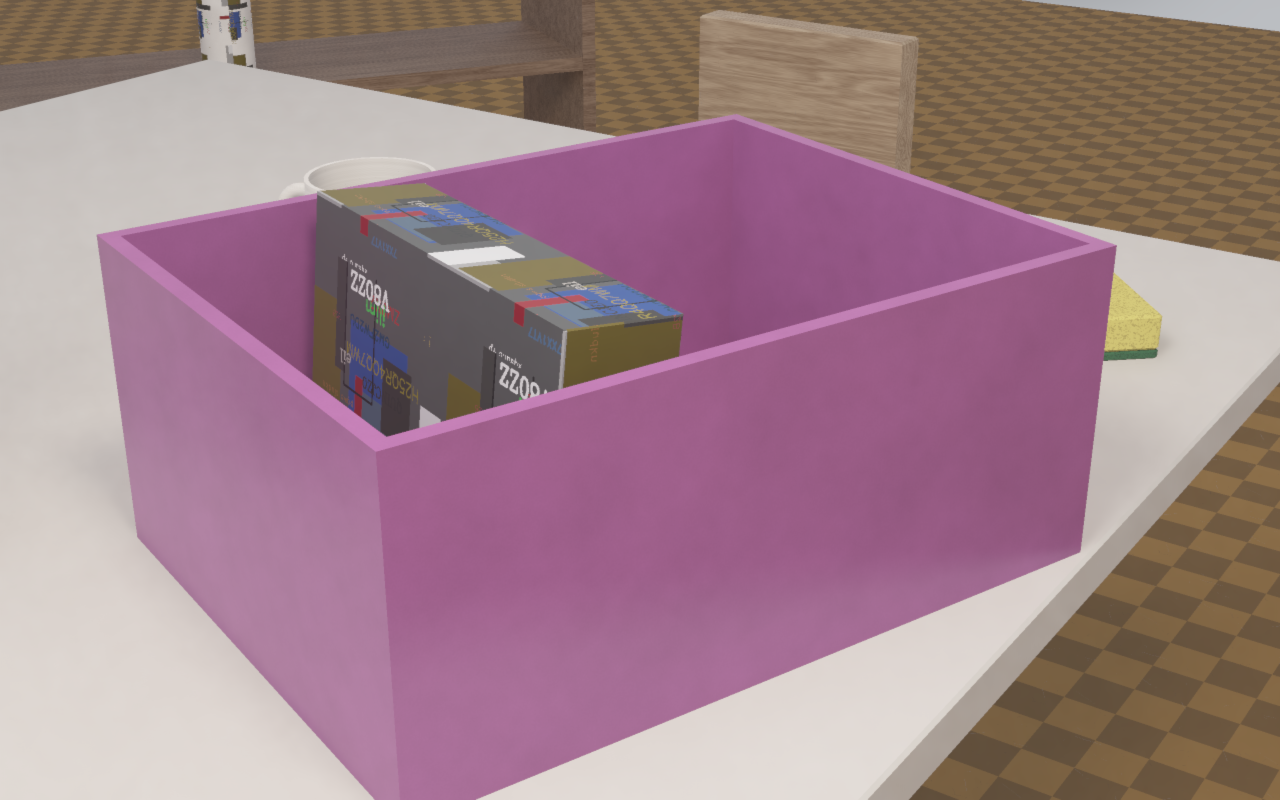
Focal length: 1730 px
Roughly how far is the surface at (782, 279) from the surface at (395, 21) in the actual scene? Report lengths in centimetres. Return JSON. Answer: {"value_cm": 442.0}
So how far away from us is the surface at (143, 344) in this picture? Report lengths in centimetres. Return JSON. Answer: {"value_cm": 83.5}
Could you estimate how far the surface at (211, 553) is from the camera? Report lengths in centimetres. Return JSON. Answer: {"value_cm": 82.4}
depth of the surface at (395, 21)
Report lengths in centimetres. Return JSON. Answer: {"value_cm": 525.8}
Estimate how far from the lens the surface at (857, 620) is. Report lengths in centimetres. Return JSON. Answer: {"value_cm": 82.3}
